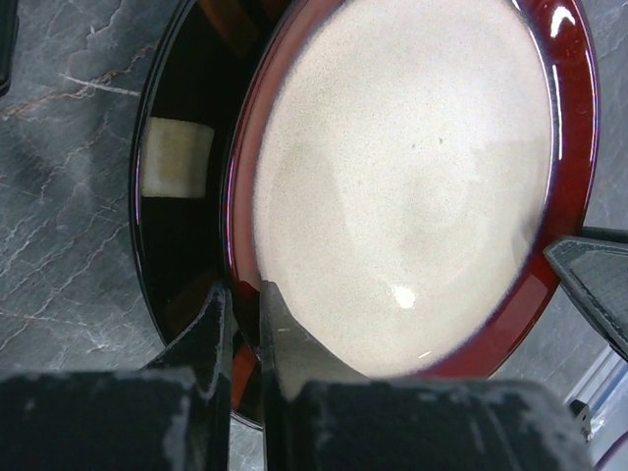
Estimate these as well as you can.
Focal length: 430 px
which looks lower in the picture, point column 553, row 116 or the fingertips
In the picture, the fingertips appear lower than point column 553, row 116.
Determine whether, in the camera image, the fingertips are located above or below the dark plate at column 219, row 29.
The fingertips appear below the dark plate at column 219, row 29 in the camera image.
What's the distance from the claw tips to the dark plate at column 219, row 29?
Looks like 8.4 cm.
